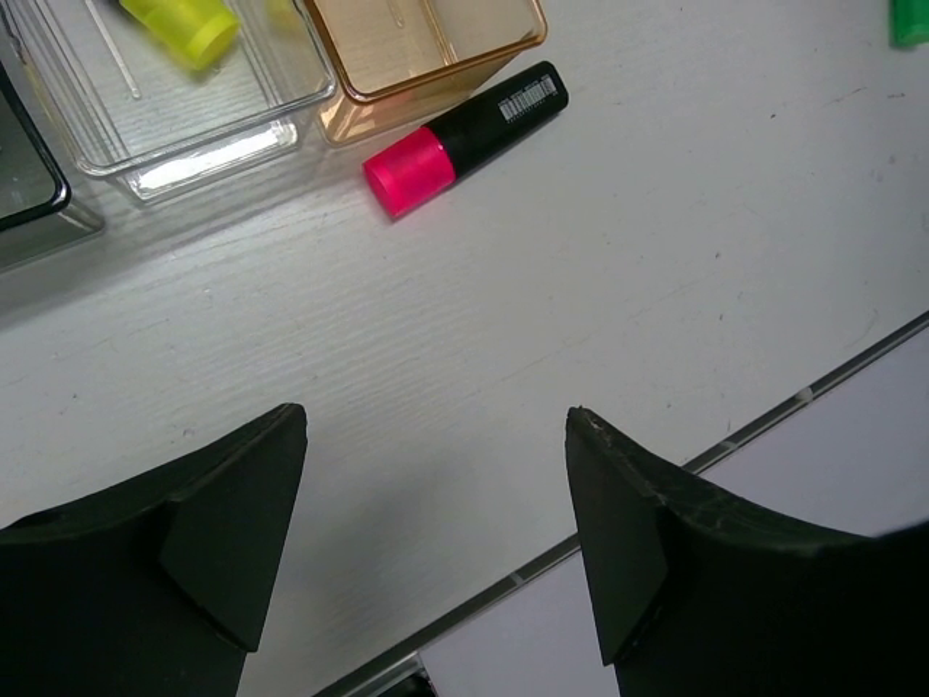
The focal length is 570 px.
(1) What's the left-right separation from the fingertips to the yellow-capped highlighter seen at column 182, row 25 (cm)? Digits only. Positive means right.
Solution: -9.5
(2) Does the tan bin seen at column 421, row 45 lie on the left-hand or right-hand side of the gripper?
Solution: left
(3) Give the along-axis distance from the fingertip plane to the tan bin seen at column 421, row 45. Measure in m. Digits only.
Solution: 0.186
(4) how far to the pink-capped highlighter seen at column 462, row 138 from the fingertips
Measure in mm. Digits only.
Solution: 147
